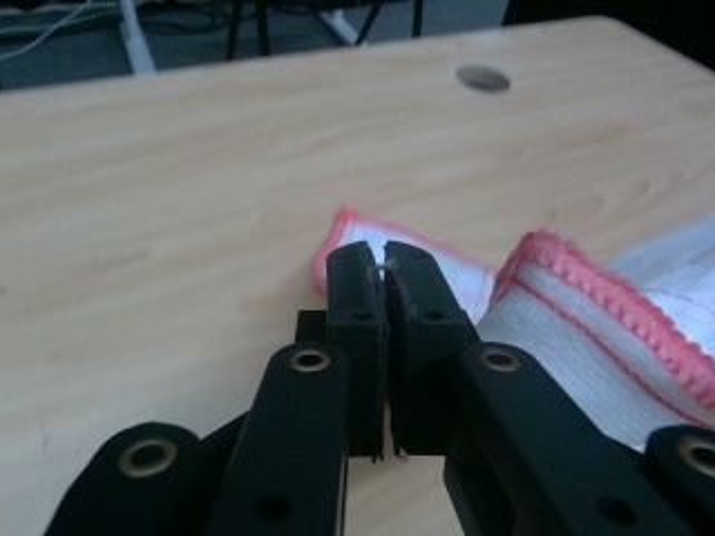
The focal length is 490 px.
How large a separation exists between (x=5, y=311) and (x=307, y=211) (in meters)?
0.169

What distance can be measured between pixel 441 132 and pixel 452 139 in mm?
10

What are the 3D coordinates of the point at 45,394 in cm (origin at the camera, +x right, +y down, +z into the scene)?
(-13.6, 5.5, 20.3)

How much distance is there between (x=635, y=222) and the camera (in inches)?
13.08

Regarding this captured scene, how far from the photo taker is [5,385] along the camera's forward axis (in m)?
0.203

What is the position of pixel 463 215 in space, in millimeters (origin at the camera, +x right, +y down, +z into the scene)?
(68, -34, 315)

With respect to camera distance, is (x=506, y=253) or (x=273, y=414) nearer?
(x=273, y=414)

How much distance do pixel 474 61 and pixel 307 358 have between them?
45.9 centimetres

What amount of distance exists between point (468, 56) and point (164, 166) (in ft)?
1.028

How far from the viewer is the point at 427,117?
39.0cm

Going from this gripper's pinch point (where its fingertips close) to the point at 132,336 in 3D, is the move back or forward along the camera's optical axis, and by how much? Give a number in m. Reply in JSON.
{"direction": "forward", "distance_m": 0.114}

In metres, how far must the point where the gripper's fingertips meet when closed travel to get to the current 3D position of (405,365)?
0.034

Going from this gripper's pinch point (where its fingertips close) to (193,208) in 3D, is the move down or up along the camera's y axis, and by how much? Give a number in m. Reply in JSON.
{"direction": "up", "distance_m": 0.044}

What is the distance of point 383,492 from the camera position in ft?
0.644

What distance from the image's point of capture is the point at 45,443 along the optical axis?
19.0 cm

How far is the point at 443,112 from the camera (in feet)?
1.300

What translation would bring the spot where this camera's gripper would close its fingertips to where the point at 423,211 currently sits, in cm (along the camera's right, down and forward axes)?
(3.8, -4.4, 19.9)

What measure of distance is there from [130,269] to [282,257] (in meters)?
0.082

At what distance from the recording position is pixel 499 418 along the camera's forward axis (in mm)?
61

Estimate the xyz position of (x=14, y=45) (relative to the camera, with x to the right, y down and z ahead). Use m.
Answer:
(-1.115, -0.724, 1.506)

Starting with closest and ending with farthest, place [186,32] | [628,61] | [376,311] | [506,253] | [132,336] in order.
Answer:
[376,311] → [132,336] → [506,253] → [628,61] → [186,32]

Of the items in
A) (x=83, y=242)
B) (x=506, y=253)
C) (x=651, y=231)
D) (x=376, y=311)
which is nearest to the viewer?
(x=376, y=311)

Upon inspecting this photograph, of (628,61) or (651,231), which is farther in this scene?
(628,61)

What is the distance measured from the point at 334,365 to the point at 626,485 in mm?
38

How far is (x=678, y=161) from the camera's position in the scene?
0.389m

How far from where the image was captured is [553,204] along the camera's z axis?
33.4cm

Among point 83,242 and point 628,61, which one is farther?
point 628,61
